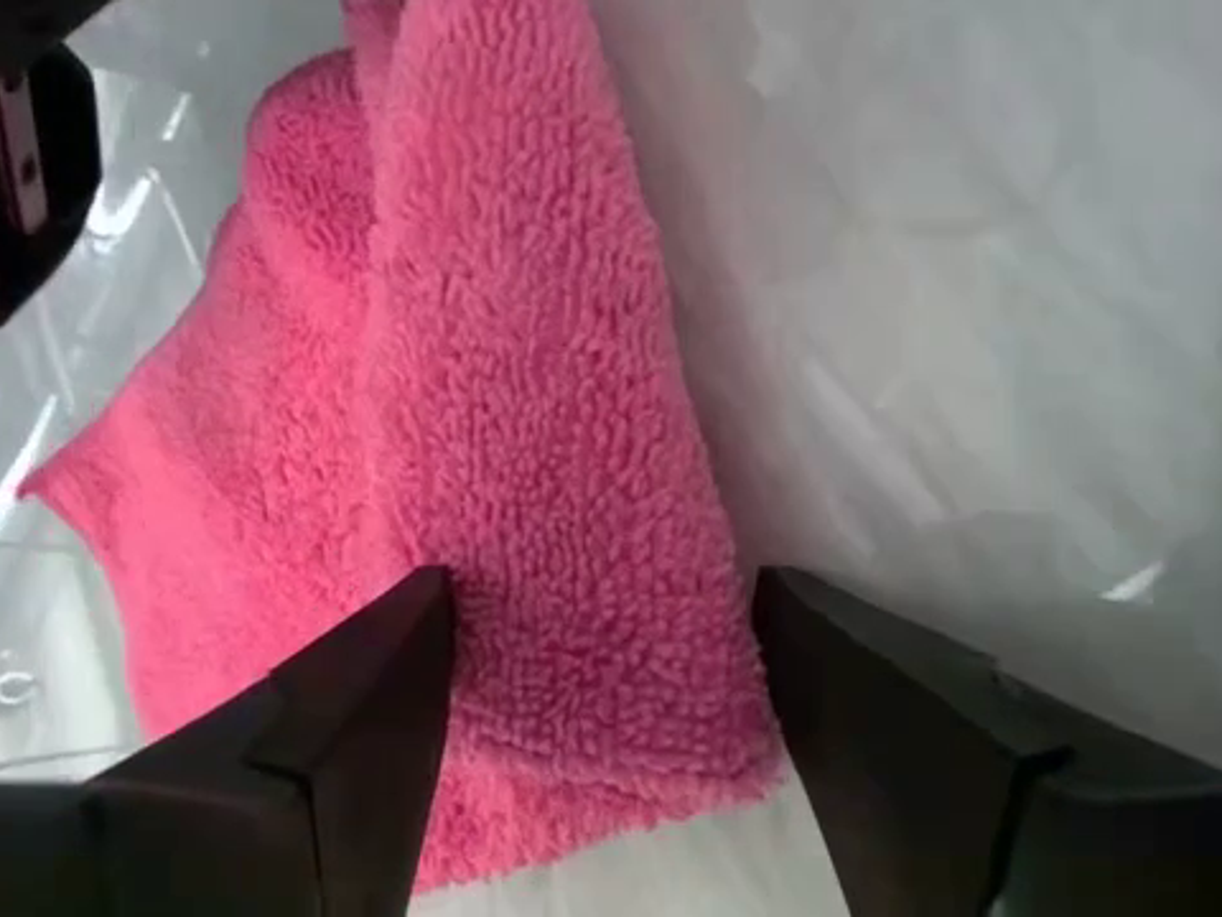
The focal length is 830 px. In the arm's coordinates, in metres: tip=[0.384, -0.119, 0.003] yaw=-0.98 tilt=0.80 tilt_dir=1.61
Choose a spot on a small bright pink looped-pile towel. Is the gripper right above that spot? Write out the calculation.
Small bright pink looped-pile towel: pixel (403, 406)
Spot straight below the gripper: (625, 610)
Gap right in the picture ~ -0.025 m
Gap up in the picture ~ 0.028 m
Picture right, in the arm's axes = (cos(yaw), sin(yaw)) = (cos(-0.98), sin(-0.98)) = (0.557, -0.830)
Picture up, in the arm's axes = (-sin(yaw), cos(yaw)) = (0.830, 0.557)
Move = gap right * picture right + gap up * picture up = -0.025 * (0.557, -0.830) + 0.028 * (0.830, 0.557) = (0.009, 0.036) m
Goal = tip + move = (0.384, -0.119) + (0.009, 0.036) = (0.393, -0.083) m
Distance to move = sqrt(0.009**2 + 0.036**2) = 0.037 m
Lined up (within 0.02 m)? 0.037 >= 0.02, so no
